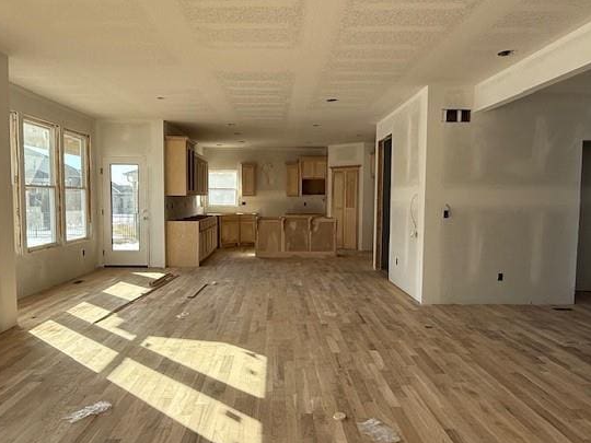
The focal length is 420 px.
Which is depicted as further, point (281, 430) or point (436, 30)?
point (436, 30)

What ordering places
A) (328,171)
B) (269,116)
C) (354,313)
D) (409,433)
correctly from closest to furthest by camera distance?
(409,433), (354,313), (269,116), (328,171)

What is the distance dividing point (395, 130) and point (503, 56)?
2.60 m

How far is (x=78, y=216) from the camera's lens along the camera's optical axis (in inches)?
276

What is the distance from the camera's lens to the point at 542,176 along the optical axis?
534 centimetres

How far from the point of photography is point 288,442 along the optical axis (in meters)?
2.30

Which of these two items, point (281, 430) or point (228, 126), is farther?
point (228, 126)

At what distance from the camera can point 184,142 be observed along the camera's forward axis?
777 cm

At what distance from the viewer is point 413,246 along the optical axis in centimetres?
575

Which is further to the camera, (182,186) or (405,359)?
(182,186)

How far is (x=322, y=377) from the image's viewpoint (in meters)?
3.13

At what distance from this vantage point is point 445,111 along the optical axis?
5253 millimetres

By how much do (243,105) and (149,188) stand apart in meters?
2.65

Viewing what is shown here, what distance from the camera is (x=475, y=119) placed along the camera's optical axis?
17.3 feet

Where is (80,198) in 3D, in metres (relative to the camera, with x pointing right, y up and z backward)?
(-3.67, 0.39, -7.07)

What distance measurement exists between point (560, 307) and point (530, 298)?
341 mm

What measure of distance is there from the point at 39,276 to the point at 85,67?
3.09 meters

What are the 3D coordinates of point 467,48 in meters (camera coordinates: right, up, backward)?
(1.56, 1.57, -3.86)

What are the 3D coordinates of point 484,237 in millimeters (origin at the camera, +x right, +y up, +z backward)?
(2388, -209, -5359)

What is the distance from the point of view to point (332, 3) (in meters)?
2.92

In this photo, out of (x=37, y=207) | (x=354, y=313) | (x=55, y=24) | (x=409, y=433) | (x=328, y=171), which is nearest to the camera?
(x=409, y=433)

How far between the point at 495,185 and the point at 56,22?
4967 mm

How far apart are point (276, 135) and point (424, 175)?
464 cm
